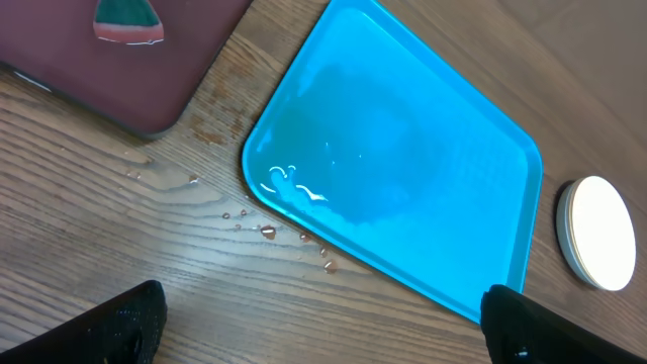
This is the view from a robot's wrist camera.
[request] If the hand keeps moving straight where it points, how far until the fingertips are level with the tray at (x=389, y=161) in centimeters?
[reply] about 29.9 cm
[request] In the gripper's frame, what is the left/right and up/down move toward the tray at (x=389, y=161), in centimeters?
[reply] 7.9 cm to the right, 8.0 cm down
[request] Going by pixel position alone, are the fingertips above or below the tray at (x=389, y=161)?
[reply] below
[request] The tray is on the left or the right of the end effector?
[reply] right
